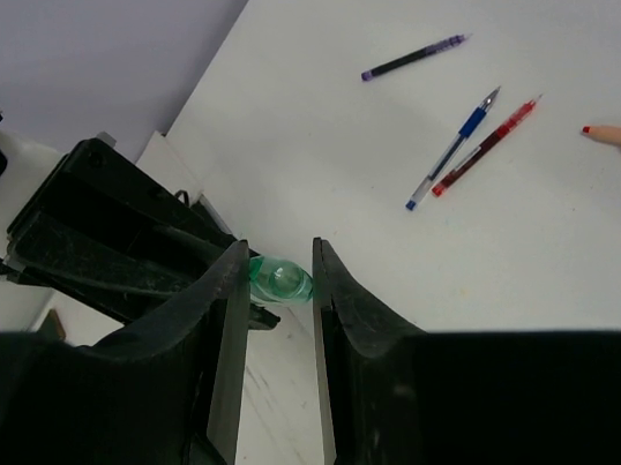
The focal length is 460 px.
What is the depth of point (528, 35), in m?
0.406
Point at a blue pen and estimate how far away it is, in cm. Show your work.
Position in the image: (487, 102)
Endpoints: (408, 207), (500, 86)
Span in the image = √((500 - 408)² + (207 - 86)²) = 152 px
True span ≈ 13.7 cm
Distance = focal length · true span / span in the image = 460 · 13.7 / 152 = 41.5 cm
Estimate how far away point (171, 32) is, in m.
0.673
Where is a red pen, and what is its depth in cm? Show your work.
Position in the image: (529, 106)
Endpoints: (434, 193), (542, 95)
Span in the image = √((542 - 434)² + (193 - 95)²) = 146 px
True span ≈ 12.3 cm
Distance = focal length · true span / span in the image = 460 · 12.3 / 146 = 38.8 cm
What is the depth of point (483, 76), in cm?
42.4
